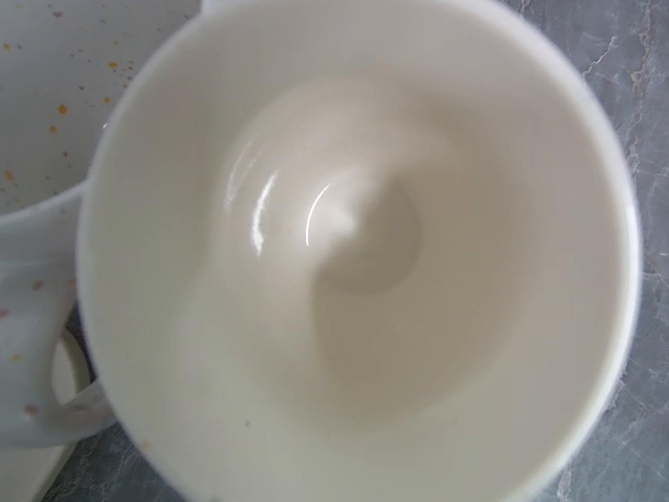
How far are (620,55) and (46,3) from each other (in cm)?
24.7

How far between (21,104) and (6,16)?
23mm

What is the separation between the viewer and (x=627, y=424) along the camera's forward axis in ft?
0.469

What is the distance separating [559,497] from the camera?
0.459 feet

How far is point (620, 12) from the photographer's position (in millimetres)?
173

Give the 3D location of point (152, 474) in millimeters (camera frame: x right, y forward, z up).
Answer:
(-70, 147, -82)

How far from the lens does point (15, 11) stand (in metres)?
0.115

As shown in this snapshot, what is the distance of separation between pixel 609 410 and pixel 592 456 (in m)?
0.020

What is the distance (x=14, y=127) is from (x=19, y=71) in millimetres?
16

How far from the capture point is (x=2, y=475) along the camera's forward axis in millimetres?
147

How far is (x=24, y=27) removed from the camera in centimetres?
11.8

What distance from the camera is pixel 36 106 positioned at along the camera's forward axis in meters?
0.128

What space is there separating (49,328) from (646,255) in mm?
220

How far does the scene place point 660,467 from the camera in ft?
0.459

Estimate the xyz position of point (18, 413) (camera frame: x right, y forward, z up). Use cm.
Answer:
(-5.6, 7.0, -2.7)

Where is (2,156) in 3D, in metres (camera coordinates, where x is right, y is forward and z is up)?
(-0.102, 0.120, 0.027)

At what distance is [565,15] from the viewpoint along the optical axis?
17.3 centimetres

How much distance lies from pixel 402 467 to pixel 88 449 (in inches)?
5.56
